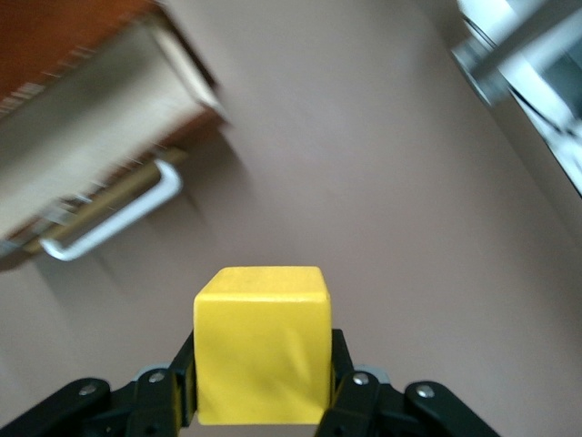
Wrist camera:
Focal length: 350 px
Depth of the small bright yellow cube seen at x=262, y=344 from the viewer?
0.131 meters
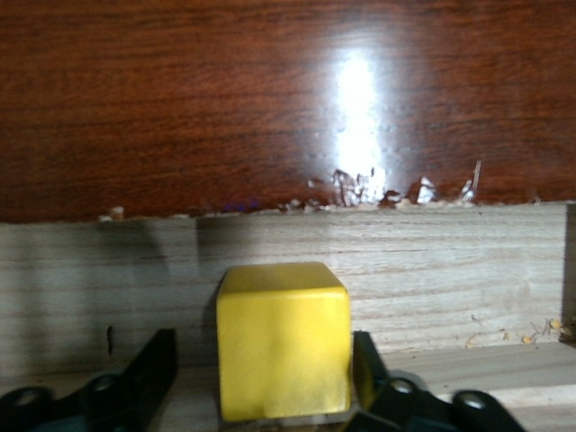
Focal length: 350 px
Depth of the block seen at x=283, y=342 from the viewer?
0.130 meters
